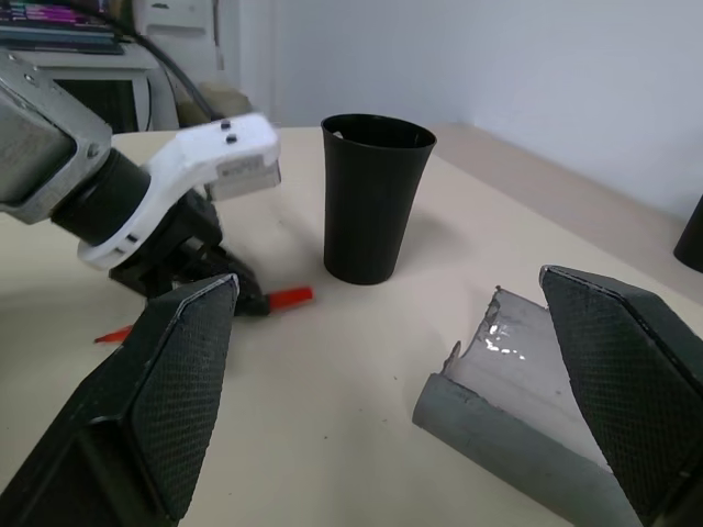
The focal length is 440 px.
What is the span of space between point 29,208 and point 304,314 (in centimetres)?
16.8

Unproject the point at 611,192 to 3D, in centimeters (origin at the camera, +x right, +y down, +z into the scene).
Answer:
(36.5, -9.7, 59.4)

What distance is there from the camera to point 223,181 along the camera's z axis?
237 mm

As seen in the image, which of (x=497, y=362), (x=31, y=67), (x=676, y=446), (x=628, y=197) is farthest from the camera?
(x=628, y=197)

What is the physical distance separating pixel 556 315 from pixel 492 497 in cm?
14.9

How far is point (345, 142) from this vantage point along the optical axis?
0.264 m

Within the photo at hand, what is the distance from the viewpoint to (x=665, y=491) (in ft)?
0.204

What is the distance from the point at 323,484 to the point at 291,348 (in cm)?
9.0

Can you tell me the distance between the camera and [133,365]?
2.43 inches

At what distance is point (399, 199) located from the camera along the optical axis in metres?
0.305

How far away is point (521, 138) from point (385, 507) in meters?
0.663

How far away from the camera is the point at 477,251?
0.399 m

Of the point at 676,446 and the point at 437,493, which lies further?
the point at 437,493

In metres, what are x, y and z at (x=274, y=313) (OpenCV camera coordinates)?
(-0.049, 0.035, 0.297)

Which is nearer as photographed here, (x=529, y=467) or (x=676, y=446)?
(x=676, y=446)

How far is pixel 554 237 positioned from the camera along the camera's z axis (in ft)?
1.463

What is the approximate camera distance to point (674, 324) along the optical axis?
0.068 metres

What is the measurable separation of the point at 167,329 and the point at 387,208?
247mm

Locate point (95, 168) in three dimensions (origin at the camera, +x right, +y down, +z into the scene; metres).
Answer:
(-0.117, -0.044, 0.200)

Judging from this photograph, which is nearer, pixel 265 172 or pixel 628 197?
pixel 265 172

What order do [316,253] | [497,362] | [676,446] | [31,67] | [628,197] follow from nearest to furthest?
[676,446] → [31,67] → [497,362] → [316,253] → [628,197]

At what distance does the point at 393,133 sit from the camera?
0.332 meters

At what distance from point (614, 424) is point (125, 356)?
0.080 metres
